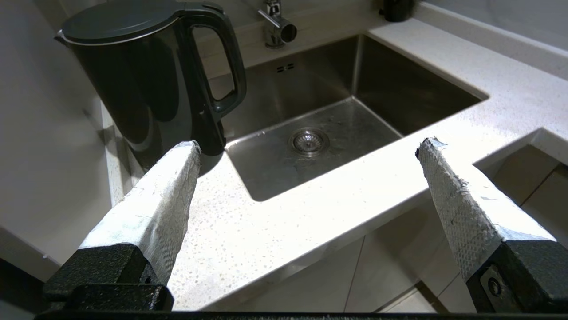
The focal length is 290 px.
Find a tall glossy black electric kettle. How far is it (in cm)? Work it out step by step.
Position in the image: (150, 80)
Edge pixels: (107, 111), (232, 26)
Size in pixels = √((232 − 107)² + (111 − 26)²) = 151 px
Actual size ≈ 19.0 cm
Distance = focal length × actual size / size in pixels = 290 × 19.0 / 151 = 36.5 cm
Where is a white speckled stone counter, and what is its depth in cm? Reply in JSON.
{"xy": [248, 240], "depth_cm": 37.5}
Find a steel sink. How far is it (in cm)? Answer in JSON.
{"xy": [310, 133], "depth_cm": 84.5}
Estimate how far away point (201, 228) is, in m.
0.392
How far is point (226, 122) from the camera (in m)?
0.775
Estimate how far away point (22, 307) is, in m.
0.225
